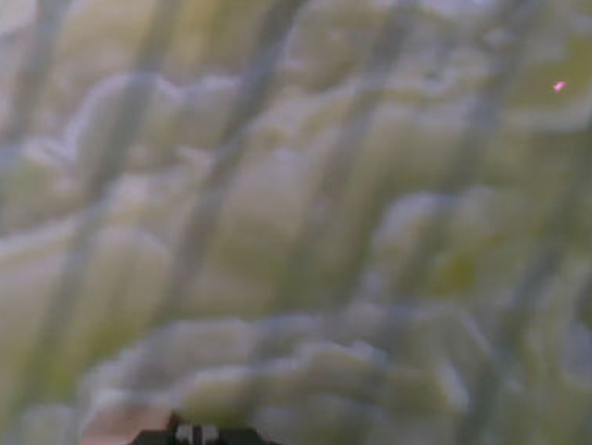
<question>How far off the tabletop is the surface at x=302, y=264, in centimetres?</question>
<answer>The surface at x=302, y=264 is 0.0 centimeters above the tabletop.</answer>
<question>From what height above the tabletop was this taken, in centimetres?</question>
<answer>The lens's height over the tabletop is 26.5 centimeters.</answer>
